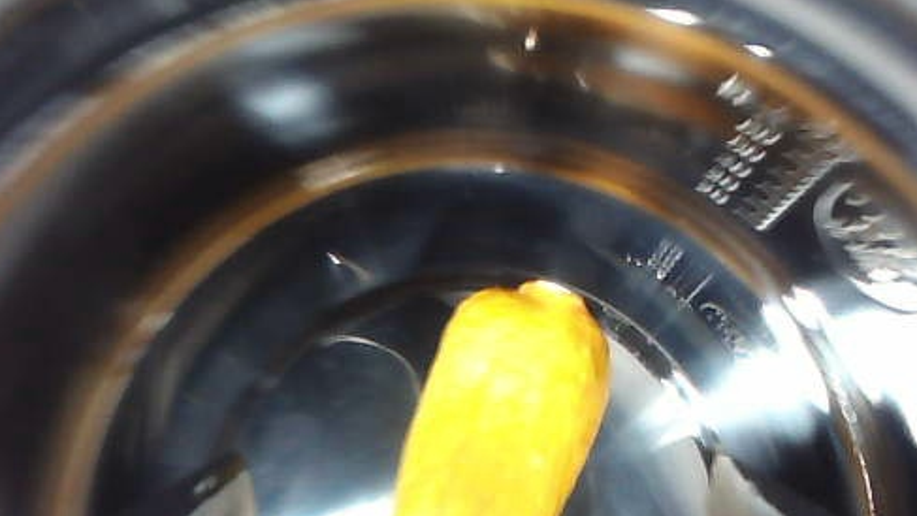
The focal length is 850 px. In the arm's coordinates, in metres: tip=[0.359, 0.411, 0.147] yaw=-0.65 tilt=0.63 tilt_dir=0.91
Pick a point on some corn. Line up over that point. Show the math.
Corn: at (475, 513)
Where the gripper would land: (476, 484)
Offset right in the image: about 0.000 m
Offset up in the image: about -0.005 m
Image right, in the arm's axes = (cos(yaw), sin(yaw)) = (cos(-0.65), sin(-0.65)) = (0.796, -0.605)
Image up, in the arm's axes = (-sin(yaw), cos(yaw)) = (0.605, 0.796)
Move = offset right * image right + offset up * image up = 0.000 * (0.796, -0.605) + (-0.005) * (0.605, 0.796) = (-0.003, -0.004) m
New position = tip + move = (0.359, 0.411) + (-0.003, -0.004) = (0.356, 0.407) m
Distance to move = sqrt((-0.003)^2 + (-0.004)^2) = 0.005 m
Lined up before moving (within 0.02 m)? 0.005 < 0.02, so yes
